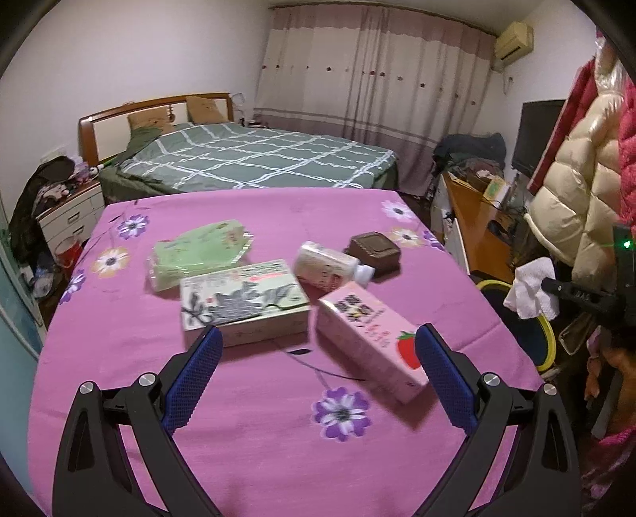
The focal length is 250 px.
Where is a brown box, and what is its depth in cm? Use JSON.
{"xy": [374, 248], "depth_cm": 32.2}
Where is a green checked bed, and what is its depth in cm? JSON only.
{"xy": [254, 159], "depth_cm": 136.2}
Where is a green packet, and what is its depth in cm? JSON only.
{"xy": [198, 252], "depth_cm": 29.4}
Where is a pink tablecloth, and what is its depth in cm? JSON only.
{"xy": [254, 417], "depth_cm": 16.2}
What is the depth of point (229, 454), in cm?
13.2
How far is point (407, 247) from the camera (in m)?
0.39
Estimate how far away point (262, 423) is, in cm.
15.9
